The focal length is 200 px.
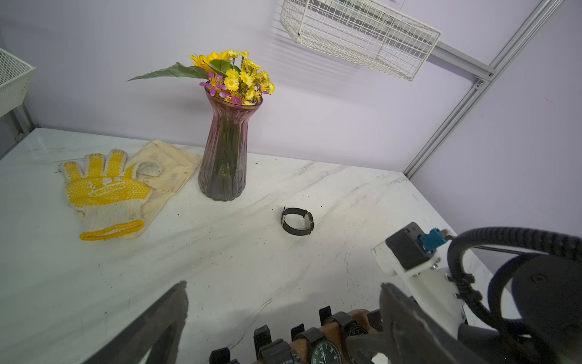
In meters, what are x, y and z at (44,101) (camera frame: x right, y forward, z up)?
(-0.514, 0.433, 0.155)

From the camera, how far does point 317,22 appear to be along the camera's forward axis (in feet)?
1.488

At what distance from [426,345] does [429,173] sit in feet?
2.970

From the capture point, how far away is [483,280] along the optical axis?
21.10 inches

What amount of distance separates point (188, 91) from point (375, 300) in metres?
0.590

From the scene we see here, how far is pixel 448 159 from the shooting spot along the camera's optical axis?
2.463 feet

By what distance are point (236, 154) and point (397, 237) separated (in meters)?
0.303

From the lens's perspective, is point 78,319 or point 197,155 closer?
point 78,319

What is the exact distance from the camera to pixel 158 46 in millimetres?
424

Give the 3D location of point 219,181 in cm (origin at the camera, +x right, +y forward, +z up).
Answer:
(-13.7, 42.1, -0.3)

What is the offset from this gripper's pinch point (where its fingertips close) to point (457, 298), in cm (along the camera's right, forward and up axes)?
(14.8, 8.1, -4.6)

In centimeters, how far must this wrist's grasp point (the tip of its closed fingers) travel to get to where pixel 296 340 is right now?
19.5

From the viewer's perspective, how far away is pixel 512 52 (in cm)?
59.8

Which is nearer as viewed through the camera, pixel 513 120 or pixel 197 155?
pixel 197 155

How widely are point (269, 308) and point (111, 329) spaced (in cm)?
20.5

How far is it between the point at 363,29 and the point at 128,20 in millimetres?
492

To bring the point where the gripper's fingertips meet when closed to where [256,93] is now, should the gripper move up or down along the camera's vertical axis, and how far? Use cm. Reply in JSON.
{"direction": "up", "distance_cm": 18.9}

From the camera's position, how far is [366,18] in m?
0.447

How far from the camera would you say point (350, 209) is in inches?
22.52

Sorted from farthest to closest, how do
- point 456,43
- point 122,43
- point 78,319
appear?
1. point 456,43
2. point 122,43
3. point 78,319

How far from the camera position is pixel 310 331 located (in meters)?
0.243

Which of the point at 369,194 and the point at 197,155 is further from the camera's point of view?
the point at 369,194

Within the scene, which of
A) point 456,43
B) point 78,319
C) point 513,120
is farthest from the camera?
point 513,120

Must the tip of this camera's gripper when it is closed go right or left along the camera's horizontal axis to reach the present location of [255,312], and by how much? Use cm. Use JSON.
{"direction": "left", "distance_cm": 4.8}

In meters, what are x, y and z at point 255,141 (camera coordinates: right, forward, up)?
(-0.094, 0.614, 0.107)

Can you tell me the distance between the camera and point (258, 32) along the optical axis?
45.3 cm

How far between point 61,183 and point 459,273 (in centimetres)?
58.5
